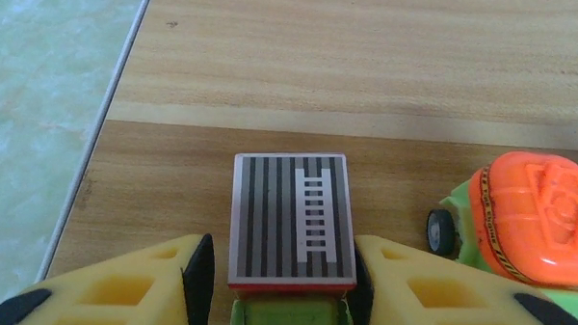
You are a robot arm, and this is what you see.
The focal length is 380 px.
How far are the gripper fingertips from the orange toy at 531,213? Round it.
6 cm
